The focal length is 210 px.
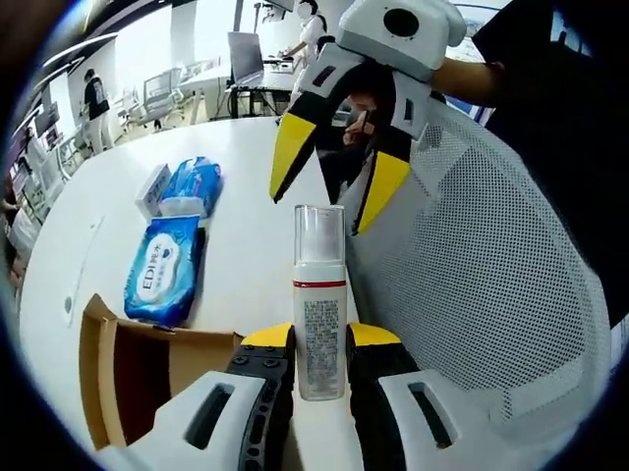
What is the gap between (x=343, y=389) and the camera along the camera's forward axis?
102 mm

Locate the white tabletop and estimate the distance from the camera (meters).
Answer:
(265, 245), 0.320 meters

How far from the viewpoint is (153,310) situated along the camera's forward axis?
0.609 ft

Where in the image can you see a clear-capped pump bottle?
(319,294)

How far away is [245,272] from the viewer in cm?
28.7

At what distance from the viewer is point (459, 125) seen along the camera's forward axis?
188 millimetres

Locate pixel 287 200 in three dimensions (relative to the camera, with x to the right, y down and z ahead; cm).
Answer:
(-6.5, -6.2, 38.7)

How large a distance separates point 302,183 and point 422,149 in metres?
0.255

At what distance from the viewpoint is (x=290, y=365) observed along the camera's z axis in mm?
74

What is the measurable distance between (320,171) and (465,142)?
12.79 inches

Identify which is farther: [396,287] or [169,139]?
[169,139]

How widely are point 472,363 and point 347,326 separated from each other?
0.158m

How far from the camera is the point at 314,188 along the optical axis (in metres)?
0.417

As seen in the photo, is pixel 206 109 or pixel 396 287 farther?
pixel 206 109

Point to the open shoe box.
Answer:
(147, 368)

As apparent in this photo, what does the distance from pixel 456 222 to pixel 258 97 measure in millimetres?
2279

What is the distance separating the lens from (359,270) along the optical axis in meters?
0.328

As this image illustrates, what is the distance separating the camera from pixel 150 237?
0.830 feet

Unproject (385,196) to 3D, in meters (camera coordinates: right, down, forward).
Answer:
(0.034, -0.020, 0.106)

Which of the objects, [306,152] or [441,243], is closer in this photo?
[306,152]
